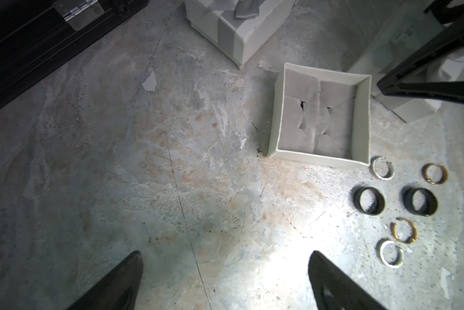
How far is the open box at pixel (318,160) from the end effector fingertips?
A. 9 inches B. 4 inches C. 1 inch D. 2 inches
B. 4 inches
